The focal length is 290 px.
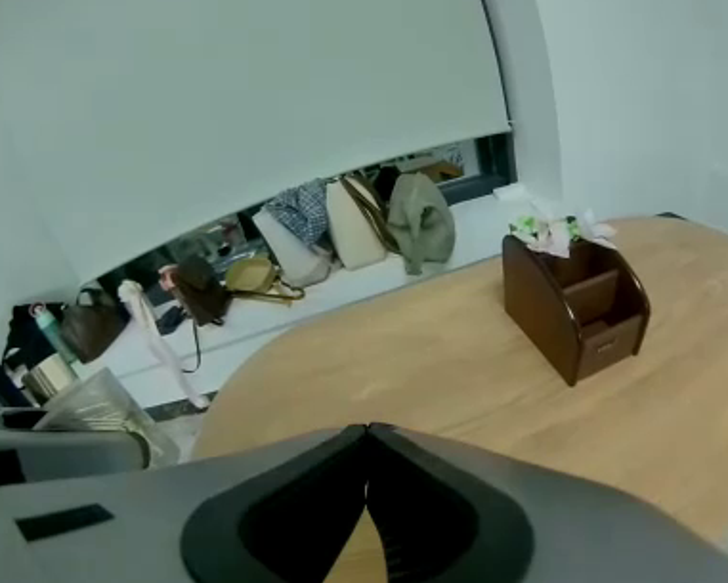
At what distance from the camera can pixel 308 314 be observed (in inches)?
33.51

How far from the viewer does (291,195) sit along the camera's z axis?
763 millimetres

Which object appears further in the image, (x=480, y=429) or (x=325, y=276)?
(x=325, y=276)

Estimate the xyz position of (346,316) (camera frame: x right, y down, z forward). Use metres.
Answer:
(-0.031, 0.044, 0.512)

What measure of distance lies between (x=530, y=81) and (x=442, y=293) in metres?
0.783

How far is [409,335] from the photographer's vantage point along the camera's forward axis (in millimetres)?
421

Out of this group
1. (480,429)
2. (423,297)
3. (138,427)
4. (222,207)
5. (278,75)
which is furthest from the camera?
(222,207)

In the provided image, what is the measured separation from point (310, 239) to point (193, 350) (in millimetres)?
555

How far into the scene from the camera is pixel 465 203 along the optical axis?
3.404 feet

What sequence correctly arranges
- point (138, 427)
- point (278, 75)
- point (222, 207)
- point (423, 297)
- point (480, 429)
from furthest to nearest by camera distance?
point (222, 207)
point (278, 75)
point (423, 297)
point (480, 429)
point (138, 427)

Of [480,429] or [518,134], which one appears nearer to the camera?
[480,429]

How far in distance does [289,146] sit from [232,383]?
27.39 inches

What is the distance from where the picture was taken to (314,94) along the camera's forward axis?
74.8cm

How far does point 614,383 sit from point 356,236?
647 mm

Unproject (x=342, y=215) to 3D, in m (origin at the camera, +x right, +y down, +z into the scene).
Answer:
(-0.056, -0.201, 0.742)

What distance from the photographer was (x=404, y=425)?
300 mm

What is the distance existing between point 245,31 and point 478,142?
998 millimetres

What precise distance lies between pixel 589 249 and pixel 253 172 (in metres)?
0.878

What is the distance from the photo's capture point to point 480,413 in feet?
0.923

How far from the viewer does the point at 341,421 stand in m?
0.328

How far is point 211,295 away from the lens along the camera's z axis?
32.19 inches

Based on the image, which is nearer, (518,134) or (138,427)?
(138,427)

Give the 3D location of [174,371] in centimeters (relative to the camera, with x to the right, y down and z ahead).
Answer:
(-65.5, 28.3, 89.3)
